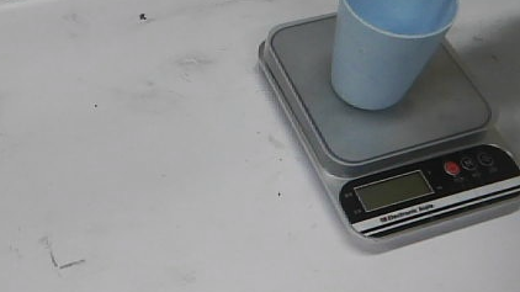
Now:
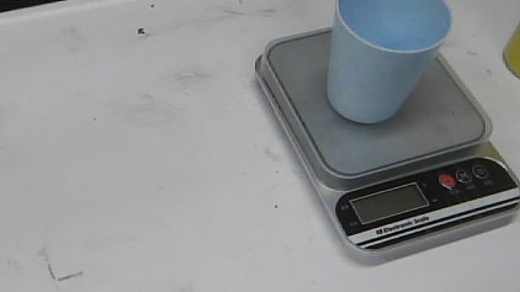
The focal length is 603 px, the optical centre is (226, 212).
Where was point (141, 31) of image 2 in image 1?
[142, 16]
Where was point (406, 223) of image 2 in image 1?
[410, 211]
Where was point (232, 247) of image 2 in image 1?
[235, 234]
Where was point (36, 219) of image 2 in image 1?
[37, 207]
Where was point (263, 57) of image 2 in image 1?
[266, 43]
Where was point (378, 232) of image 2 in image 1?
[383, 220]
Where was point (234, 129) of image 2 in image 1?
[237, 116]
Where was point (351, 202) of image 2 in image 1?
[355, 190]
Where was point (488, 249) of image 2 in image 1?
[493, 237]
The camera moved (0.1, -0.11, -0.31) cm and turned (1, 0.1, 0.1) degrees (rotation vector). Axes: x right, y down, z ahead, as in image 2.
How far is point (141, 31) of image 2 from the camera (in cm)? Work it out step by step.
Match in image 1: (142, 16)
Lens distortion: small
With the camera's turn undone = (142, 16) rotated by (-1, -0.1, -0.1) degrees = (141, 28)
Shift in y = 28 - 31 = -3 px, too small to triangulate
Estimated depth: about 54.6 cm
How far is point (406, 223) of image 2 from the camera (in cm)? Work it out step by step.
Match in image 1: (410, 211)
Lens distortion: small
With the camera's turn undone = (410, 211) rotated by (-1, -0.1, -0.1) degrees = (409, 221)
Shift in x = 409 - 406 = 3 px, too small to triangulate
Estimated depth: about 42.3 cm
